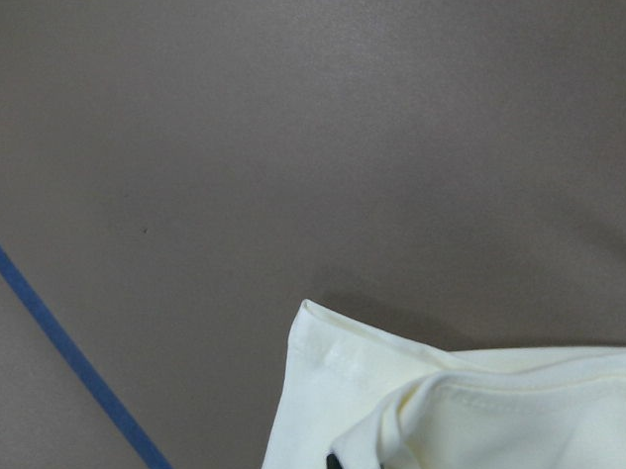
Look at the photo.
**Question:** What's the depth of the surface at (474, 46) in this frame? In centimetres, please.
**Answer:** 18.8 cm.

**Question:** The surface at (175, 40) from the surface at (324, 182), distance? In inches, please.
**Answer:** 4.3 in.

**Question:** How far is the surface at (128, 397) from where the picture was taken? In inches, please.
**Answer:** 8.9 in.

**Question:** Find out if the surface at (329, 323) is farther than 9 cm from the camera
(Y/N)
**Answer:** Y.

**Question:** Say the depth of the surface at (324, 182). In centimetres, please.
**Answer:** 20.3 cm.

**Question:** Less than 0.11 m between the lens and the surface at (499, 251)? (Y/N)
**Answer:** N.

